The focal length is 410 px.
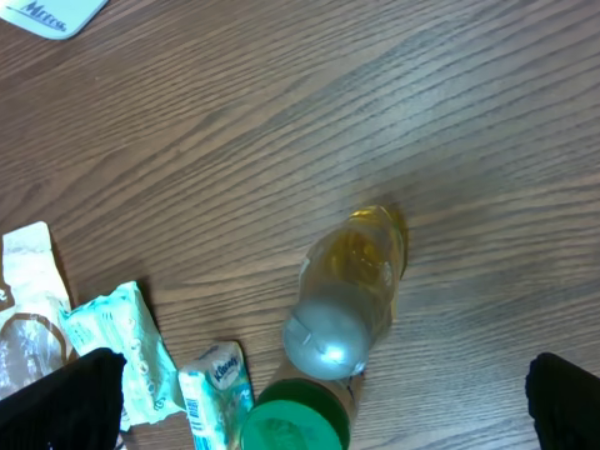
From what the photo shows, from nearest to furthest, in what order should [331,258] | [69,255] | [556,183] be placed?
[331,258]
[556,183]
[69,255]

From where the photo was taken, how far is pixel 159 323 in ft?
1.180

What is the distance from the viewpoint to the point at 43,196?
0.375m

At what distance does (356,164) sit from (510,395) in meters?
0.201

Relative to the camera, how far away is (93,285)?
373 mm

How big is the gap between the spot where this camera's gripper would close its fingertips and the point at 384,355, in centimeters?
22.6

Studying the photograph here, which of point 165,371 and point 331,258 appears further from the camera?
point 165,371

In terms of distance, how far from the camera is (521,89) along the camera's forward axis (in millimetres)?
249

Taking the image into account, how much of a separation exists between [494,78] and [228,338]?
28.0 centimetres

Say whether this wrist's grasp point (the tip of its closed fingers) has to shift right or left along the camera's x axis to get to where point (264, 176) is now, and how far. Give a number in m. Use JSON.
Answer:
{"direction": "left", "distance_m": 0.034}

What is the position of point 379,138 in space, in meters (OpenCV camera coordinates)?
(0.056, -0.061, 0.281)

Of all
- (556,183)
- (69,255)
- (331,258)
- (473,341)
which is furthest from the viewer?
(69,255)

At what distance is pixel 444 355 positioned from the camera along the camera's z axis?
11.41 inches

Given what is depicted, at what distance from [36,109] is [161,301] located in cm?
19.6

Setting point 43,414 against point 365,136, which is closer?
point 43,414

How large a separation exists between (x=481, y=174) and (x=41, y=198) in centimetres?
36.6

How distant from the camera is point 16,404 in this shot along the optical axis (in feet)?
0.233

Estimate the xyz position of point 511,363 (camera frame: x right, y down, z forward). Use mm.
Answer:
(151, 99, 276)

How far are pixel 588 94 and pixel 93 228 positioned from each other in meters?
0.389

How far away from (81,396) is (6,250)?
0.364 meters

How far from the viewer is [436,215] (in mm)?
277

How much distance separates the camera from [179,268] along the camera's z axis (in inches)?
13.58

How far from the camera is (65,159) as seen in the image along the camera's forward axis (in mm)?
361

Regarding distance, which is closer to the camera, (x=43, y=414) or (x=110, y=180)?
(x=43, y=414)

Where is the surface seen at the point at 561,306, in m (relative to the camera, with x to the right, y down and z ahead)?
(0.179, 0.056, 0.261)

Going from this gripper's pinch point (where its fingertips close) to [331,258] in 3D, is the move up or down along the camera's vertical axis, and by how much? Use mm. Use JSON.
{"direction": "up", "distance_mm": 21}

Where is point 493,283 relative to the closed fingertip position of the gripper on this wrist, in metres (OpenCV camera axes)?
(0.127, 0.006, 0.177)
